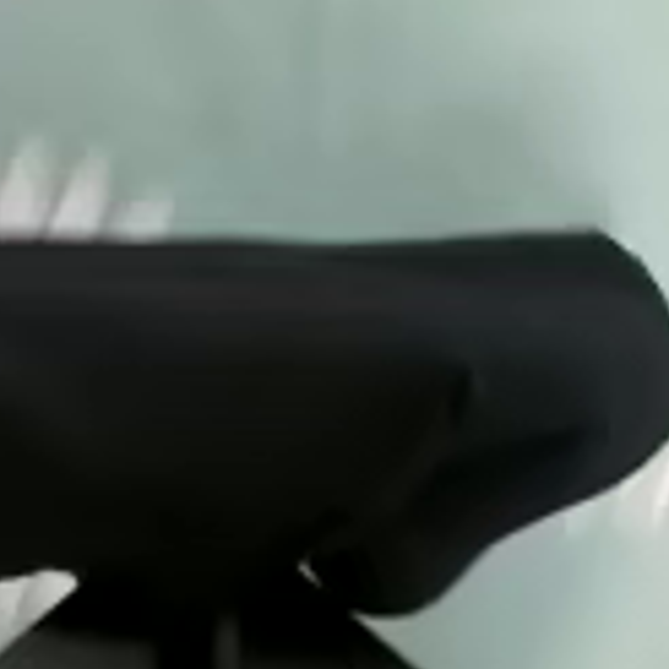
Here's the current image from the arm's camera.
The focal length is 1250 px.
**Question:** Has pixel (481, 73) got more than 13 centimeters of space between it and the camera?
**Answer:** Yes

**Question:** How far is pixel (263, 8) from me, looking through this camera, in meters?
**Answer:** 0.324 meters

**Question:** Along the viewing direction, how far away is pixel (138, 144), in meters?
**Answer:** 0.337 meters

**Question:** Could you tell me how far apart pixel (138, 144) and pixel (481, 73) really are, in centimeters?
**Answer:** 9.4 centimeters

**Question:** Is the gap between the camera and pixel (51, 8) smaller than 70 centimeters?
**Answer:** Yes

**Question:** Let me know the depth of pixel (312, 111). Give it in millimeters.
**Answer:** 322 millimeters

